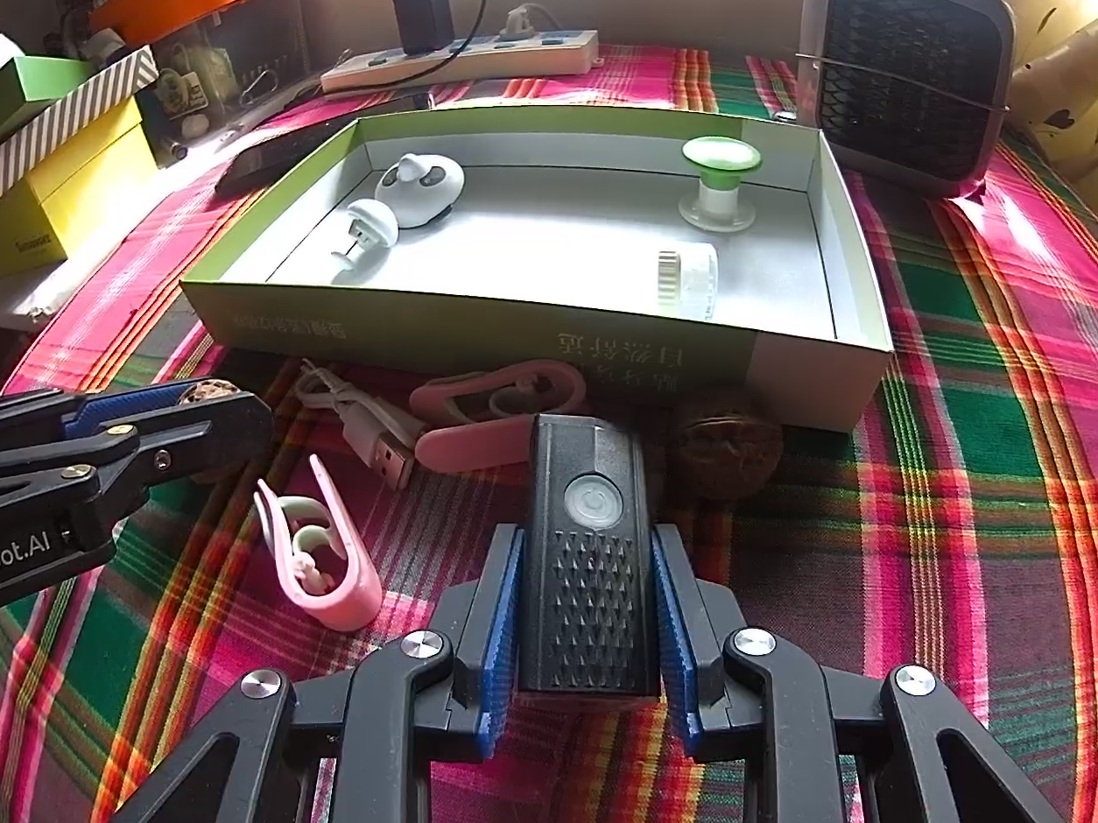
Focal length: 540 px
Lowering the maximum range of a depth filter until one of the pink clip or the power strip is dropped, which goes first? Return JSON.
Answer:
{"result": "the power strip"}
If the pink clip were turned to face the green-topped spool, would it be facing to the right or left in the photo? Return JSON.
Answer:
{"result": "right"}
Looking at this photo, which side of the pink clip holds the green-topped spool, right or left? Return JSON.
Answer:
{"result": "right"}
